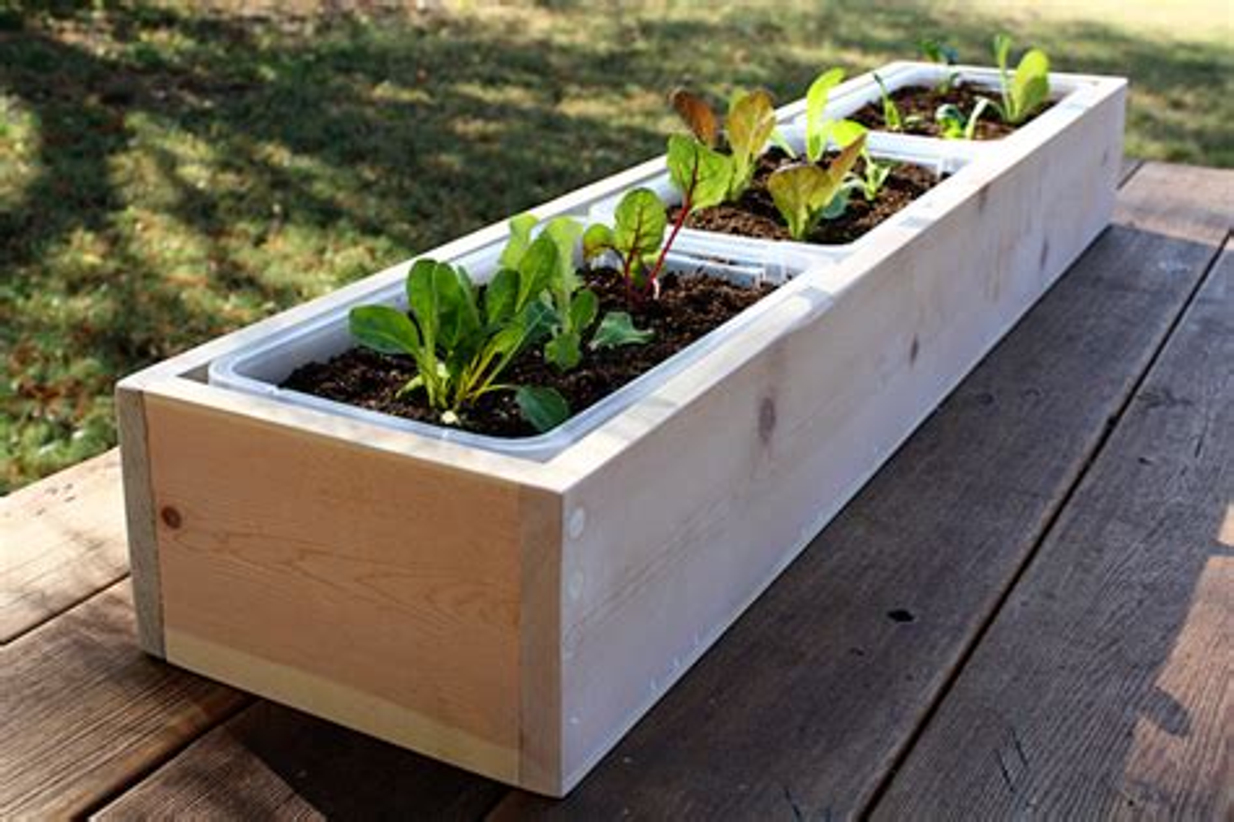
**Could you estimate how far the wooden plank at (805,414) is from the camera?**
1.555 meters or so.

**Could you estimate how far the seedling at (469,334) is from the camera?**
1.429 meters or so.

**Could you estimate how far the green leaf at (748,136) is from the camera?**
1.794 meters or so.

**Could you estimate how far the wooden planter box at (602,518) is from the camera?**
1.313 meters or so.

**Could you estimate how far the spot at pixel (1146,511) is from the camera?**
1.647 meters or so.

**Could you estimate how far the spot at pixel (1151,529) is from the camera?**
1.624 meters or so.

